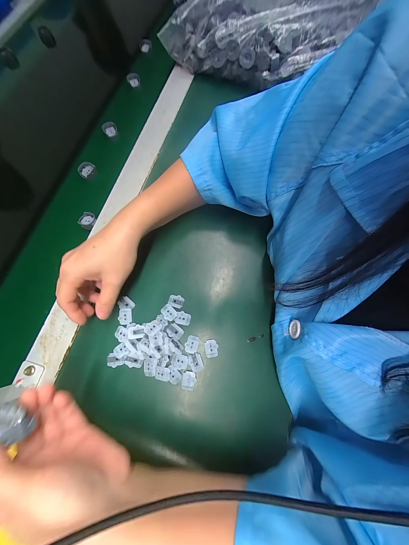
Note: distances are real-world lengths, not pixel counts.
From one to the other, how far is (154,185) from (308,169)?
0.177 m

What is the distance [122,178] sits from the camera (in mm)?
328

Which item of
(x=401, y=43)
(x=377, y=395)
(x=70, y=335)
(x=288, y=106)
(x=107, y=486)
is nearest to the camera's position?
(x=401, y=43)

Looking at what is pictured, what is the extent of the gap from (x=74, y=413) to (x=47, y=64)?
2.722ft

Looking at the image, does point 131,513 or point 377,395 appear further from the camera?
point 377,395

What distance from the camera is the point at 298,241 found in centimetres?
19.2

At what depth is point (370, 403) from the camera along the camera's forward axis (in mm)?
174

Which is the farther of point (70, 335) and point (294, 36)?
point (294, 36)

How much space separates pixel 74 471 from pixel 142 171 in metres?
0.381

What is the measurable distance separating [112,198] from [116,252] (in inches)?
6.00

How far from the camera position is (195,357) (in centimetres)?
24.9

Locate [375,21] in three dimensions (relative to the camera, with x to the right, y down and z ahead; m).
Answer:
(0.121, -0.178, 0.136)

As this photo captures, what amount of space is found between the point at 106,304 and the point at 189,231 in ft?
0.506

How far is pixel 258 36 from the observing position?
321mm

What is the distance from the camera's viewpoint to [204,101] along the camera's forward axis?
41.5 centimetres

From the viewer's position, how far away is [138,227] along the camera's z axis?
22.3cm

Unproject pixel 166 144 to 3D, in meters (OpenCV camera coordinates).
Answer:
(-0.065, -0.220, 0.328)

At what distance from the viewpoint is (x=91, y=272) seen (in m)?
0.210

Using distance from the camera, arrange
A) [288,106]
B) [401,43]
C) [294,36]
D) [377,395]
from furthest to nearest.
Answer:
[294,36], [288,106], [377,395], [401,43]

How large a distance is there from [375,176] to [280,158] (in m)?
0.096

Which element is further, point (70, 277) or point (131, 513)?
point (70, 277)

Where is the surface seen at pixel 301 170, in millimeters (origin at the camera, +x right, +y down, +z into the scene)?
(102, -108, 203)

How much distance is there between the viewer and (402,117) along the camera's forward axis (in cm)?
12.9
